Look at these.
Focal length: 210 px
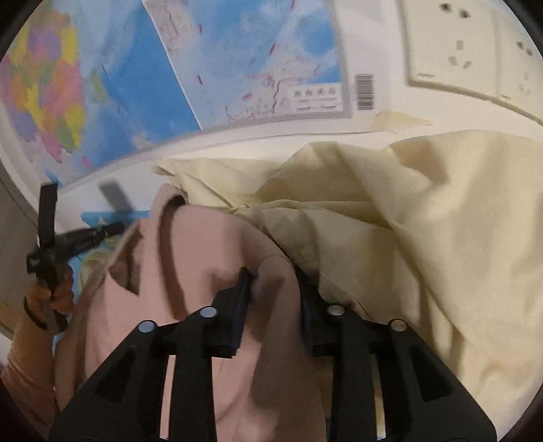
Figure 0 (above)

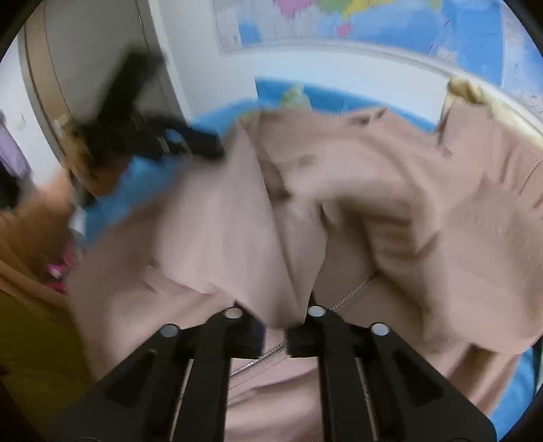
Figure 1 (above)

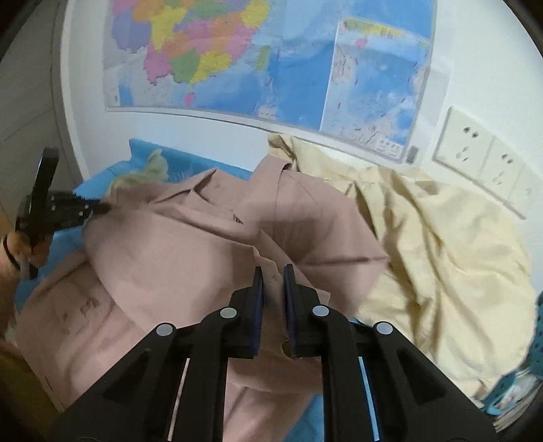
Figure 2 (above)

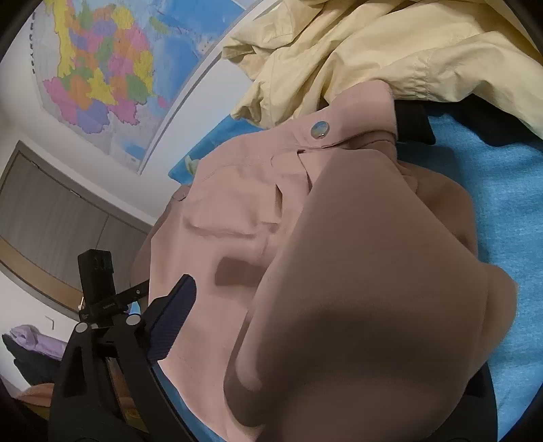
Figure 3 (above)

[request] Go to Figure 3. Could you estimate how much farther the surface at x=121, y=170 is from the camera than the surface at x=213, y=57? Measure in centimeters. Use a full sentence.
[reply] The camera's distance to the surface at x=121, y=170 is greater than its distance to the surface at x=213, y=57 by 49.6 centimeters.
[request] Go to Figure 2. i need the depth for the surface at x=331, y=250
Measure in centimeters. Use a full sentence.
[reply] Along the camera's viewing axis, the surface at x=331, y=250 is 19.3 centimeters out.
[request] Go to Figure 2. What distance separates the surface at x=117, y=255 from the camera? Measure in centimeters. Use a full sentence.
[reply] The camera sees the surface at x=117, y=255 at a depth of 20.0 centimeters.
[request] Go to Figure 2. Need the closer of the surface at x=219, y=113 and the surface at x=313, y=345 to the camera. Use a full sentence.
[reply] From the camera's viewpoint, the closer of the surface at x=219, y=113 and the surface at x=313, y=345 is the surface at x=313, y=345.
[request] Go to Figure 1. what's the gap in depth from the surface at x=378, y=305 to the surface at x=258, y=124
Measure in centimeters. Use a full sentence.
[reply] The additional distance from the camera to the surface at x=258, y=124, beyond the surface at x=378, y=305, is 11.5 centimeters.
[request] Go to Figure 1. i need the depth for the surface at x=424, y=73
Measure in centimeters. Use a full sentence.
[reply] The distance between the camera and the surface at x=424, y=73 comes out to 18.9 centimeters.
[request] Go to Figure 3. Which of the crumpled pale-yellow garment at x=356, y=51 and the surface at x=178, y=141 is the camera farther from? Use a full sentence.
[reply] Of the two, the crumpled pale-yellow garment at x=356, y=51 and the surface at x=178, y=141, the farther is the surface at x=178, y=141.
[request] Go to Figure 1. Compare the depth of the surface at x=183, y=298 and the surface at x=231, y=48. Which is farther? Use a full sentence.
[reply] Measured from the camera, the farther of the surface at x=183, y=298 and the surface at x=231, y=48 is the surface at x=231, y=48.
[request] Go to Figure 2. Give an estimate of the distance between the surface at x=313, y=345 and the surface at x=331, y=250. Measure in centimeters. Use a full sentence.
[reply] The distance from the surface at x=313, y=345 to the surface at x=331, y=250 is 13.6 centimeters.
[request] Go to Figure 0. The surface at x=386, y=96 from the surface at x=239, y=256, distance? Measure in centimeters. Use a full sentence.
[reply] The actual distance between the surface at x=386, y=96 and the surface at x=239, y=256 is close to 13.4 centimeters.
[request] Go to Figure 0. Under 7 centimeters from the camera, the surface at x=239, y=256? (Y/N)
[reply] N
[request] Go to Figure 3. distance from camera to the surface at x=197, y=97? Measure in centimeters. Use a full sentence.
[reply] The distance between the camera and the surface at x=197, y=97 comes out to 31.9 centimeters.
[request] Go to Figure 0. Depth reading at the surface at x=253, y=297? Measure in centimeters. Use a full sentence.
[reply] The surface at x=253, y=297 lies at roughly 9.7 centimeters from the camera.
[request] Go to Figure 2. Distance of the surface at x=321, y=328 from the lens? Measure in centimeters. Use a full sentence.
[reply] The distance from the camera to the surface at x=321, y=328 is 7.0 centimeters.
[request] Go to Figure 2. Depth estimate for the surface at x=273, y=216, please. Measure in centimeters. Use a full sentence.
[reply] Relative to the camera, the surface at x=273, y=216 sits at a depth of 23.2 centimeters.
